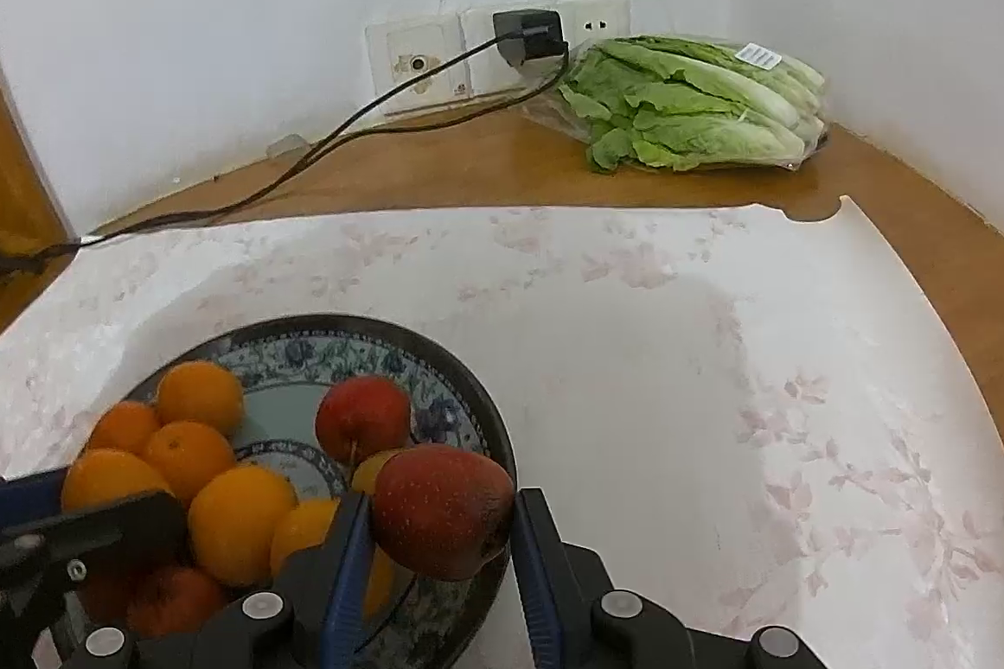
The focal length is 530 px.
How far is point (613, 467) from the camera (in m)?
0.170
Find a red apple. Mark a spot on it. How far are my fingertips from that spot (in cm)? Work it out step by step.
Where the fingertips would meet: at (451, 514), depth ≈ 12.9 cm
Red apple: at (442, 503), depth ≈ 10.7 cm
Ahead = object depth − fingertip depth = 10.7 − 12.9 = -2.2 cm
Right of the fingertips ≈ -0.2 cm
Down from the fingertips ≈ -0.9 cm
Straight-line distance = √(ahead² + right² + down²) = √((-2.2)² + (-0.2)² + (-0.9)²) = 2.4 cm
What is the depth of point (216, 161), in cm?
43.9
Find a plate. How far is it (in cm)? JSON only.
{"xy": [288, 362], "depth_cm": 21.8}
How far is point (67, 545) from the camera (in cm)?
9.6
